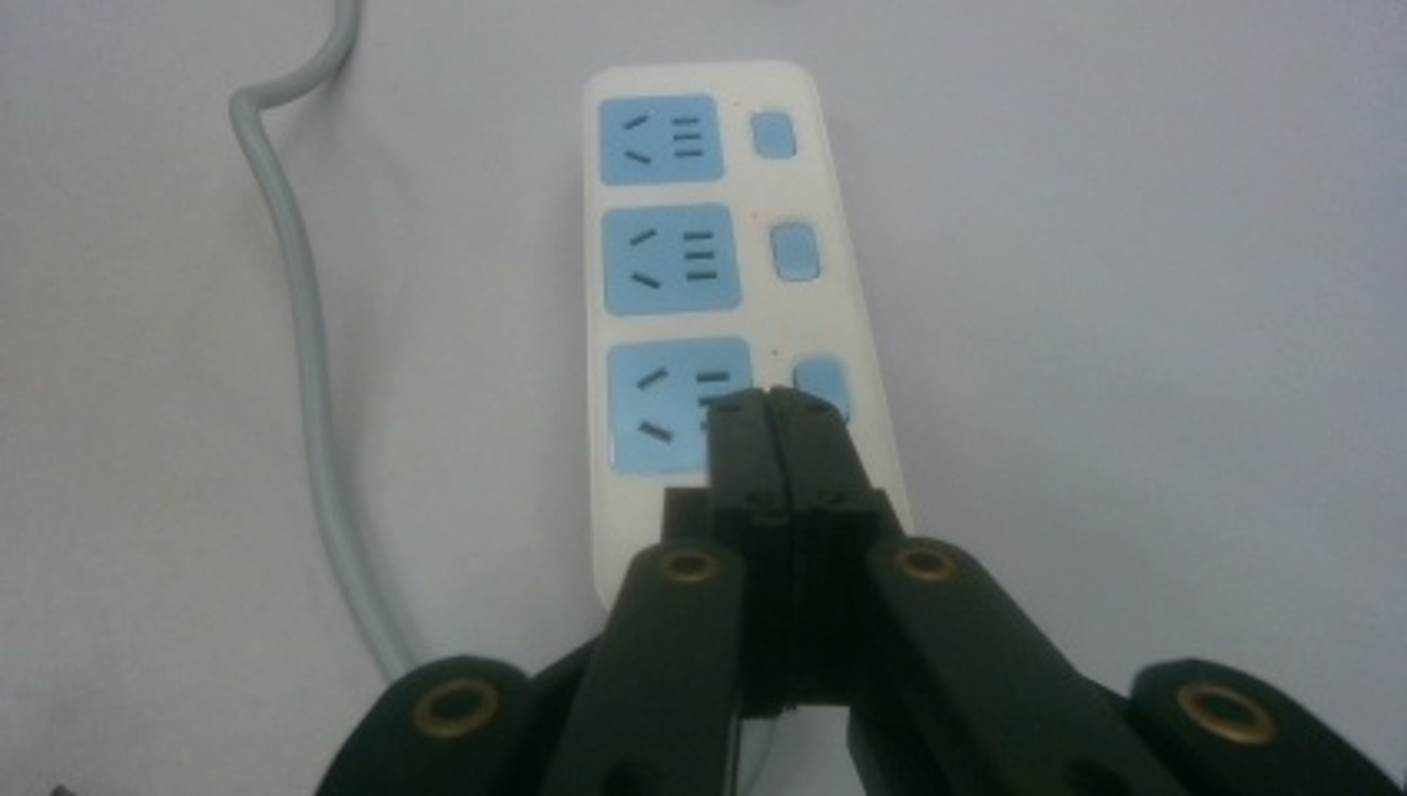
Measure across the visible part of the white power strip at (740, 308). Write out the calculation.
Actual size ≈ 7.0 cm
Endpoints: (588, 340), (858, 284)
Size in pixels = √((858 − 588)² + (340 − 284)²) = 276 px
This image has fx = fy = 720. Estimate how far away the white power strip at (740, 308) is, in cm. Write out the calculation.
Distance from the camera = focal length × actual size ÷ size in pixels = 720 × 7.0 ÷ 276 = 18.3 cm
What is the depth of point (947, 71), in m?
0.258
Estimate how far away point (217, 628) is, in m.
0.173
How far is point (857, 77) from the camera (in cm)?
25.6
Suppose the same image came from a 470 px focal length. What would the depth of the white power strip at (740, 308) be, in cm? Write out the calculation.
Distance from the camera = focal length × actual size ÷ size in pixels = 470 × 7.0 ÷ 276 = 11.9 cm
